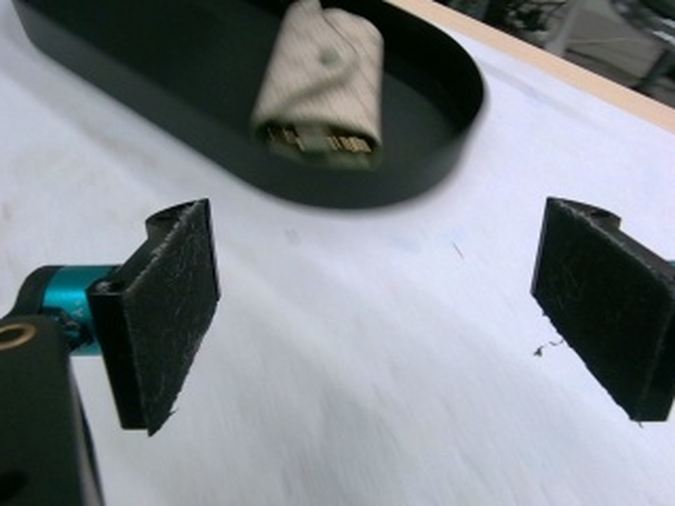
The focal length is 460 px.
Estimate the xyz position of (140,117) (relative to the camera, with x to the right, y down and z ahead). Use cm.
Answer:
(-10.3, -7.1, 23.8)

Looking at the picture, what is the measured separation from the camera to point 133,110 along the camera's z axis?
238 mm

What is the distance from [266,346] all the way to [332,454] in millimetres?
45

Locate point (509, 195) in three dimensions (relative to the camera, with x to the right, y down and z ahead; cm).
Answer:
(9.2, -3.1, 24.3)

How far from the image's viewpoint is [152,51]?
274mm

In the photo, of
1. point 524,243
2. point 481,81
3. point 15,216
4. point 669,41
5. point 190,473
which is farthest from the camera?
point 669,41

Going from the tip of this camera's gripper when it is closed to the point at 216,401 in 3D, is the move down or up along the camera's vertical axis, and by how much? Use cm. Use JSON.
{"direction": "down", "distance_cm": 4.3}

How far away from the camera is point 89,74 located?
242 millimetres

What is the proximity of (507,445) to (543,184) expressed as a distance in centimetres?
15.0

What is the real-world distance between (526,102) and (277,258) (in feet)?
0.68

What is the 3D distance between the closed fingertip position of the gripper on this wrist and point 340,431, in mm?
71

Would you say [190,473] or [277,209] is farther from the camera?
[277,209]

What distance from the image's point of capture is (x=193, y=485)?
0.14 m

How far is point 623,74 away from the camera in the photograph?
1601 millimetres

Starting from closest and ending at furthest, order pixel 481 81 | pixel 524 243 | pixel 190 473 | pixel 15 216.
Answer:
pixel 190 473 < pixel 15 216 < pixel 524 243 < pixel 481 81

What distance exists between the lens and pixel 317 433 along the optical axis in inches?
6.17

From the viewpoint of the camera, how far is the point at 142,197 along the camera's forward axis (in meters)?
0.21

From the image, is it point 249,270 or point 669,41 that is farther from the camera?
point 669,41

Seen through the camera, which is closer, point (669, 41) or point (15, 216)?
point (15, 216)

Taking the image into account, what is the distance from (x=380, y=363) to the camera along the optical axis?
17.5cm

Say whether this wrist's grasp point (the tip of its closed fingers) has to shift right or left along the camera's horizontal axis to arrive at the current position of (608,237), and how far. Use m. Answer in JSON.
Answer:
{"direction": "right", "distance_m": 0.045}

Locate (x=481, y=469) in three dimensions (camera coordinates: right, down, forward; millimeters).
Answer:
(50, 75, 157)

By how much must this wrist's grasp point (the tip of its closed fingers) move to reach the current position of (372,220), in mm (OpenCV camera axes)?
(7, -24, 107)

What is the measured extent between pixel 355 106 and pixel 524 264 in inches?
4.37

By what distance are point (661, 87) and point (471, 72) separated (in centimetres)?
173.8

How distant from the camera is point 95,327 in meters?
0.07

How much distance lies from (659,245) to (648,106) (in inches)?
5.72
